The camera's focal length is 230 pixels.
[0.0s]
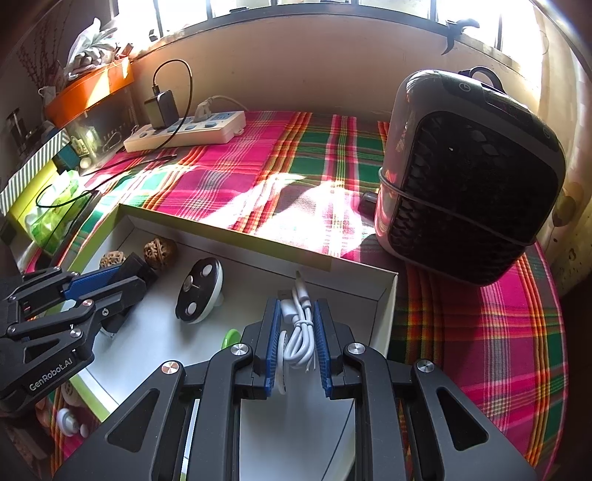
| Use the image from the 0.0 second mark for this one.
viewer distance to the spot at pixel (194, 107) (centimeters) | 40.4 |
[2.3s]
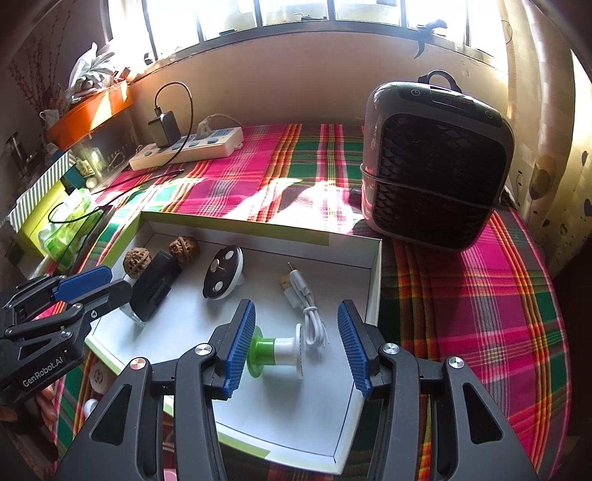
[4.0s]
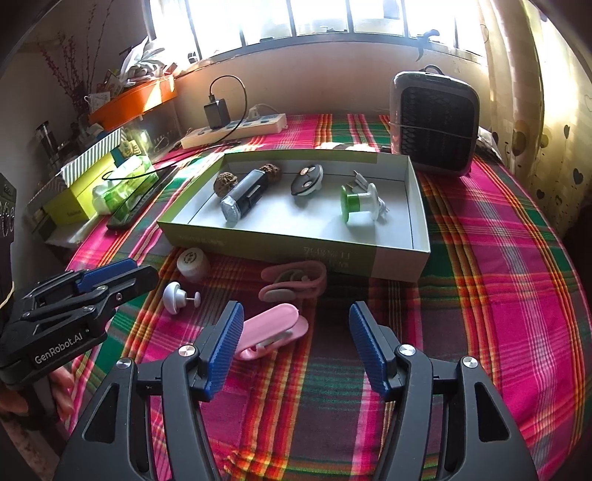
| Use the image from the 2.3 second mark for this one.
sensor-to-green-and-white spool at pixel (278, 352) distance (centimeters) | 11.6 |
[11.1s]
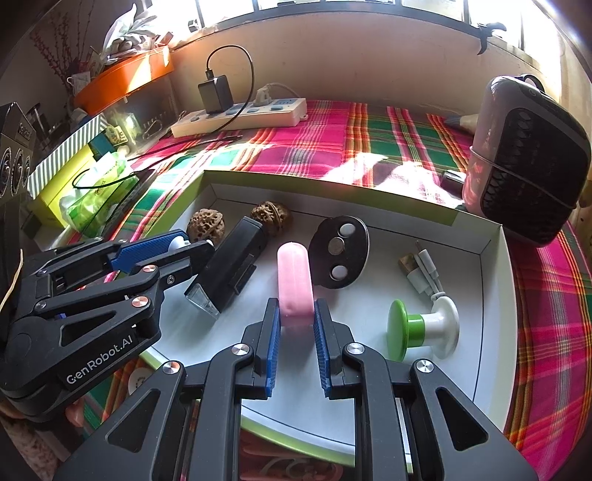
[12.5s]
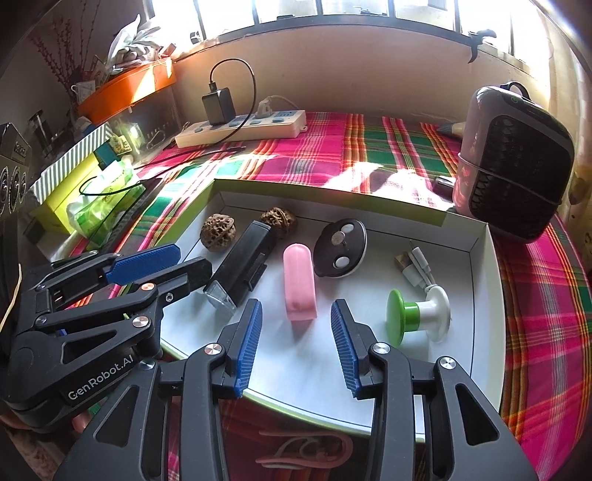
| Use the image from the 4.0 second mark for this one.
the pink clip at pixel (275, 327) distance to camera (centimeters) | 12.6 |
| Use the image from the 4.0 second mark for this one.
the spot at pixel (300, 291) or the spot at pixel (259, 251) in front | spot at pixel (300, 291) |
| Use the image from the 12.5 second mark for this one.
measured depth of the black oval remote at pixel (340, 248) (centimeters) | 14.9 |
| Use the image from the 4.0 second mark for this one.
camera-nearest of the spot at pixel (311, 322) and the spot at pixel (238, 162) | spot at pixel (311, 322) |
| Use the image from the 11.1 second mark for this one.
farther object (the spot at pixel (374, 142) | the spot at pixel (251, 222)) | spot at pixel (374, 142) |
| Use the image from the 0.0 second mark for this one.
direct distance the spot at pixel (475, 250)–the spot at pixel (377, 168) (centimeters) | 16.1 |
